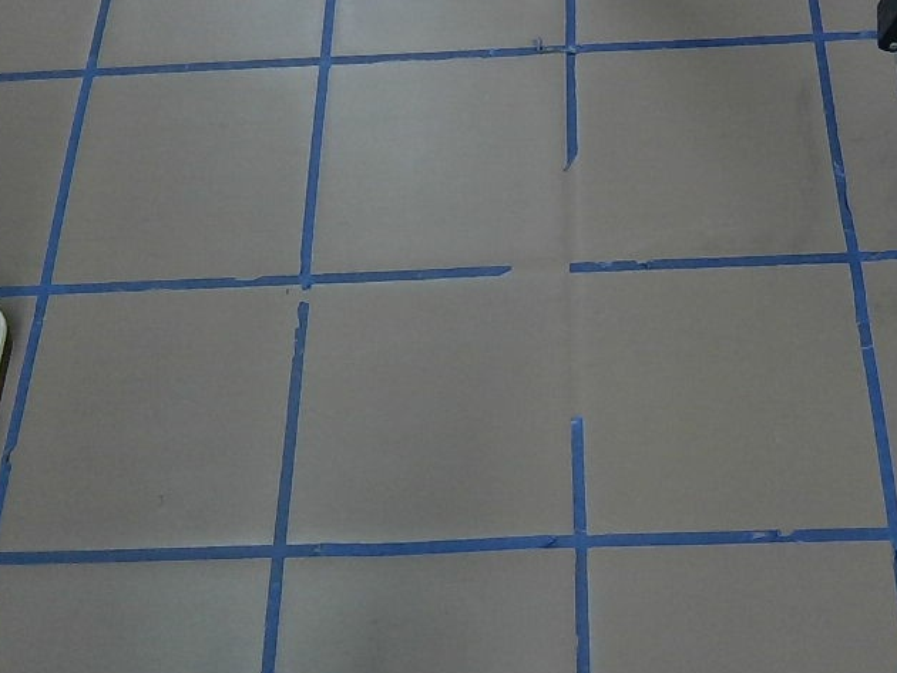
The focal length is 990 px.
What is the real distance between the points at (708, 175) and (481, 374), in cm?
27.8
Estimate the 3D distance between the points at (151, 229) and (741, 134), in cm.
55.9
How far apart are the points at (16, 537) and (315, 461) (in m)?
0.247
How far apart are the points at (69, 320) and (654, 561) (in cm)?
55.8
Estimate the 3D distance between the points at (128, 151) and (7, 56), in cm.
19.6
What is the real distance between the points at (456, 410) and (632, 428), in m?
0.148
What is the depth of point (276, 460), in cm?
82.6
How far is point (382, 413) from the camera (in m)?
0.837
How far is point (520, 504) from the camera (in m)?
0.799
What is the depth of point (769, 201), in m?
0.901
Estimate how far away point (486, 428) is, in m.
0.828
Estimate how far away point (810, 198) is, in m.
0.902
